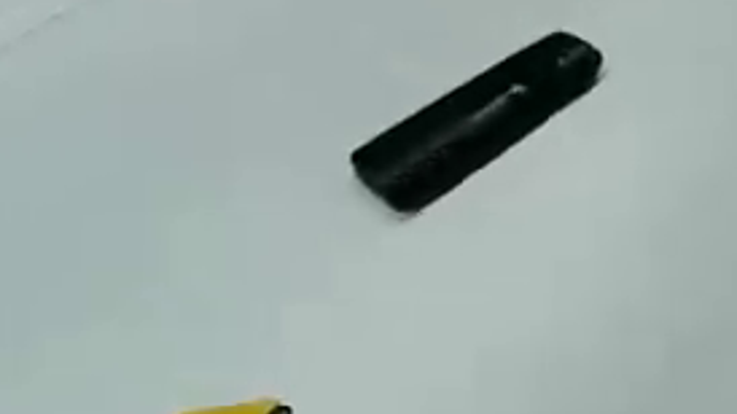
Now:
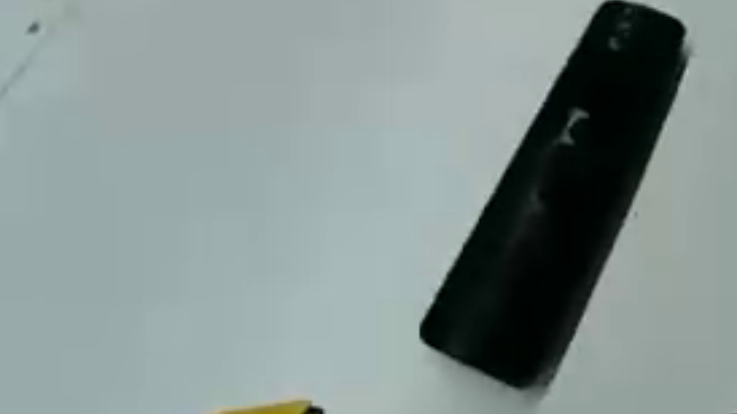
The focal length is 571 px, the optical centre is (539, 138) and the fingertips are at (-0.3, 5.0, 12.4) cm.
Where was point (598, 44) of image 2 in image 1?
[546, 55]
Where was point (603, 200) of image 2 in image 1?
[498, 136]
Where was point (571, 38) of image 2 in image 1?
[525, 43]
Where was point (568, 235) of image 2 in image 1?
[469, 145]
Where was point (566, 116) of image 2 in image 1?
[508, 86]
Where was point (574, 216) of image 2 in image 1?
[477, 131]
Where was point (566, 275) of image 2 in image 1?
[457, 163]
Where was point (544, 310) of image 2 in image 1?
[433, 169]
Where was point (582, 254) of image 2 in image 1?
[471, 156]
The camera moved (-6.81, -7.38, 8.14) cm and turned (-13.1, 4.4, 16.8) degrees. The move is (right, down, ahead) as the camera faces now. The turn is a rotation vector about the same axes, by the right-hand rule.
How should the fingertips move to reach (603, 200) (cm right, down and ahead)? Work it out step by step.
Match in image 1: (498, 136)
Lens distortion: small
Without the rotation = (498, 136) rotated by (13.1, -4.4, -16.8) degrees = (434, 23)
Disparity in y = 23 - 200 = -177 px
Pixels from centre = 23 - 138 = -115 px
Depth = (focal length * move down - pixels from centre * move ahead) / disparity = (571 * (-7.38) - (-115) * 8.14) / (-177) = (-4213.98 - (-936.1)) / (-177) = -3277.88 / (-177) = 18.5 cm
Right of the camera = (x - centre x) * depth / focal length = (603 - 539) * 18.5 / 571 = 2.1 cm
Down from the camera = (y - centre y) * depth / focal length = (200 - 138) * 18.5 / 571 = 2.0 cm
From the fingertips = (right, down, depth) - fingertips = (2.1, 2.0, 18.5) - (-0.3, 5.0, 12.4) = (2.4, -3.0, 6.1) cm
Would the fingertips close on that exact spot? no
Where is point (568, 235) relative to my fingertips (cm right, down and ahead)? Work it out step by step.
Match in image 1: (469, 145)
Lens distortion: small
Without the rotation = (469, 145) rotated by (13.1, -4.4, -16.8) degrees = (408, 41)
Disparity in y = 41 - 235 = -194 px
Pixels from centre = 41 - 138 = -97 px
Depth = (focal length * move down - pixels from centre * move ahead) / disparity = (571 * (-7.38) - (-97) * 8.14) / (-194) = (-4213.98 - (-789.58)) / (-194) = -3424.4 / (-194) = 17.7 cm
Right of the camera = (x - centre x) * depth / focal length = (568 - 539) * 17.7 / 571 = 0.9 cm
Down from the camera = (y - centre y) * depth / focal length = (235 - 138) * 17.7 / 571 = 3.0 cm
From the fingertips = (right, down, depth) - fingertips = (0.9, 3.0, 17.7) - (-0.3, 5.0, 12.4) = (1.2, -2.0, 5.3) cm
Would the fingertips close on that exact spot? no
